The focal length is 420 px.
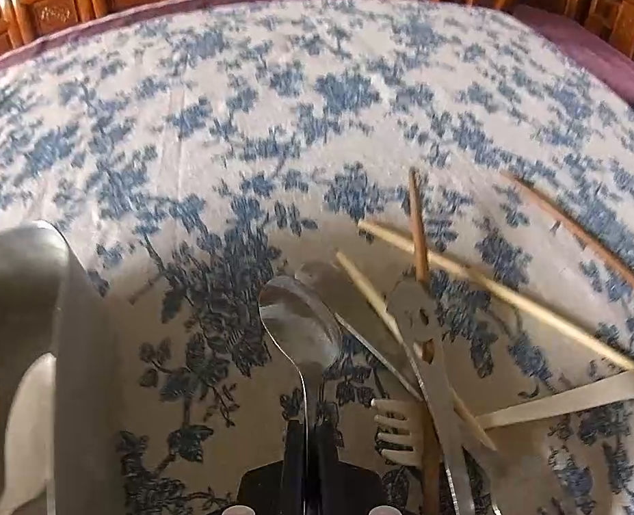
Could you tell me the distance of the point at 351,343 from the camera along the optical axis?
0.170 meters

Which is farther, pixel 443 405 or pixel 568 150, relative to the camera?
pixel 568 150

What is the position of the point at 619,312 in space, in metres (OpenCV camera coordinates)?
(0.166, 0.022, 0.186)

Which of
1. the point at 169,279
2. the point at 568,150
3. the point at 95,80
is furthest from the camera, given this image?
the point at 95,80

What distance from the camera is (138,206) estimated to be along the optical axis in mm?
222

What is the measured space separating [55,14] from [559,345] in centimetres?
127.3

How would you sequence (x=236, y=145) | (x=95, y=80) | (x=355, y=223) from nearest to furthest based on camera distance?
(x=355, y=223) < (x=236, y=145) < (x=95, y=80)

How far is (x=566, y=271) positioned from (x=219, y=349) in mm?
183

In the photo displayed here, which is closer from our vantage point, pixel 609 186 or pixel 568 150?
pixel 609 186

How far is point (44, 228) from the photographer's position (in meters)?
0.136

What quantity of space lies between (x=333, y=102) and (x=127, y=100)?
0.166 m

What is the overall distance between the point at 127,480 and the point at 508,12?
0.844 metres

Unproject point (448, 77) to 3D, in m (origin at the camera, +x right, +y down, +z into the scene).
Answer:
(0.116, -0.164, 0.340)

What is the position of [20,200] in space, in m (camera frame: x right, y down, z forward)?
(-0.197, -0.048, 0.232)

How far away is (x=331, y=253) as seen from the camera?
0.658 feet

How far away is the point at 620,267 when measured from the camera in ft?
0.671

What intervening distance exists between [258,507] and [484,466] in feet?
0.327

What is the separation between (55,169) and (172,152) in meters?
0.089

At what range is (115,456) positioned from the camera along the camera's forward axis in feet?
0.421

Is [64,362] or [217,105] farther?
[217,105]

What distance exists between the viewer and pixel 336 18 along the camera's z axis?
1.420 feet

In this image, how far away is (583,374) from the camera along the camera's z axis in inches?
6.39

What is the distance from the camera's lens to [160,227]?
0.691 feet
